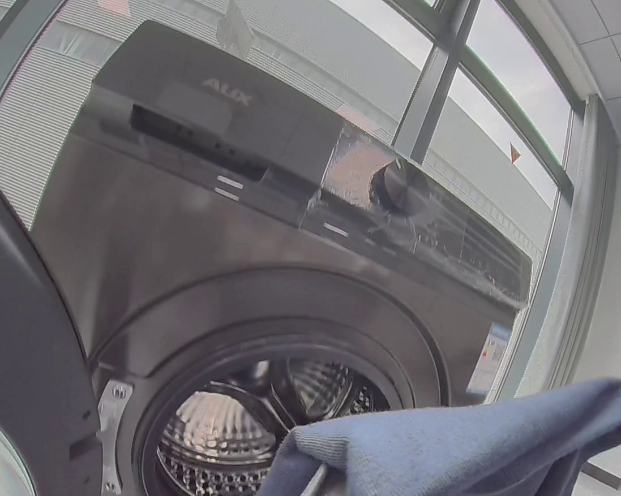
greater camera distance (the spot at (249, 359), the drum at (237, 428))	The drum at (237, 428)
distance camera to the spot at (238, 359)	25 cm
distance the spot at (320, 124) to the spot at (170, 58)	14 cm
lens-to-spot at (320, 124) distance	27 cm
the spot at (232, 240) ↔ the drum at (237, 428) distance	48 cm
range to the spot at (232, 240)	25 cm
